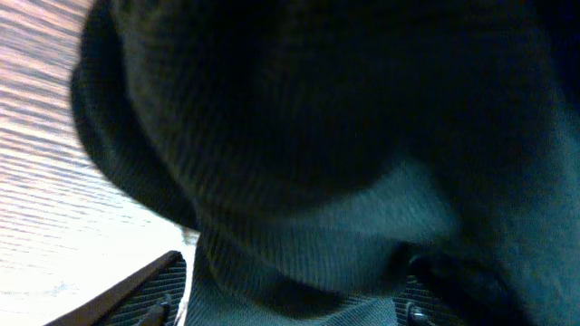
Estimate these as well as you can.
> Is the spot at (x=114, y=270) nearer than 30 cm to the camera or not? Return a boolean.
True
> Is the spot at (x=435, y=287) nearer than 3 cm to the camera or not? Return a boolean.
False
> Is the spot at (x=29, y=124) nearer than 15 cm to the camera or not? Return a boolean.
True
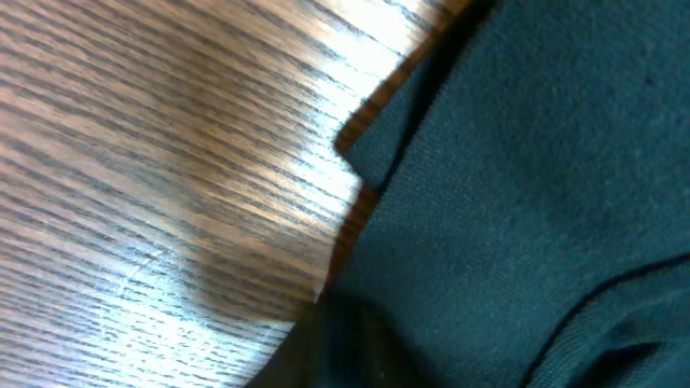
> Is the spot at (x=35, y=166) nearer than 20 cm to the camera or not? Return a boolean.
True
> Is the spot at (x=435, y=102) nearer than 3 cm to the camera or not? Return a boolean.
False
> Is the spot at (x=646, y=186) nearer than 17 cm to the camera or not? Return a boolean.
True
